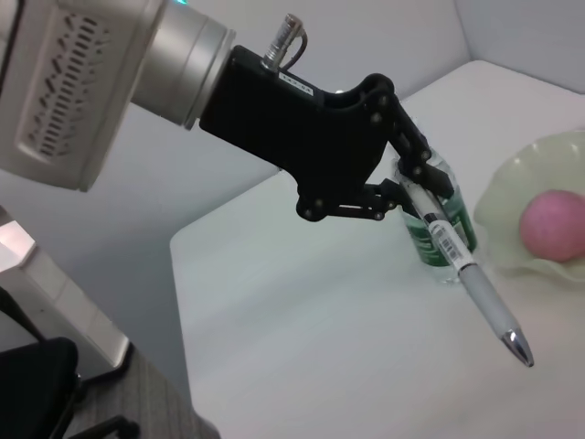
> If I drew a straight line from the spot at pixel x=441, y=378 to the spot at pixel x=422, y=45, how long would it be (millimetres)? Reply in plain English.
That's roughly 612 millimeters.
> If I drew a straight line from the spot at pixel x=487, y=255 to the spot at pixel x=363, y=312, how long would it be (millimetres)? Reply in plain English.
That's roughly 141 millimeters.
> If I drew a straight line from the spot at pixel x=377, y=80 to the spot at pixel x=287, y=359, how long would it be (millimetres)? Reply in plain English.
That's roughly 337 millimeters.
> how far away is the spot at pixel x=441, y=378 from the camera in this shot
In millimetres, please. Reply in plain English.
About 484 millimeters from the camera.
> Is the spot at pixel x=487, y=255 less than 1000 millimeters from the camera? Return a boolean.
True
